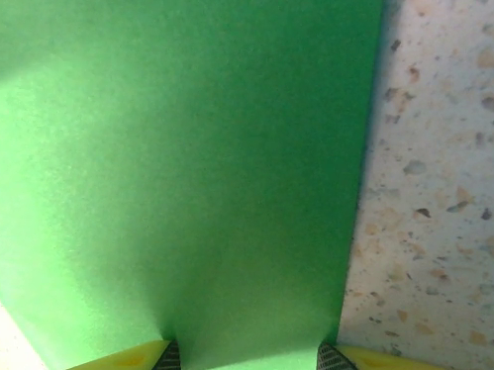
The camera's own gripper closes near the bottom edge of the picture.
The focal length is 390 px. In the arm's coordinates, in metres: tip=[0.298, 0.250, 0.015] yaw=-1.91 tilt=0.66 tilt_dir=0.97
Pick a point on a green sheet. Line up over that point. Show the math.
Green sheet: at (146, 137)
Going straight down, the gripper lands at: (268, 347)
Offset right in the image ≈ -0.028 m
Offset up in the image ≈ 0.052 m
Image right, in the arm's axes = (cos(yaw), sin(yaw)) = (cos(-1.91), sin(-1.91)) = (-0.333, -0.943)
Image up, in the arm's axes = (-sin(yaw), cos(yaw)) = (0.943, -0.333)
Move = offset right × image right + offset up × image up = -0.028 × (-0.333, -0.943) + 0.052 × (0.943, -0.333) = (0.058, 0.009) m
New position = tip + move = (0.298, 0.250) + (0.058, 0.009) = (0.356, 0.259) m
Length of the move = √(0.058² + 0.009²) = 0.059 m
Already lined up (within 0.02 m)? 0.059 ≥ 0.02, so no
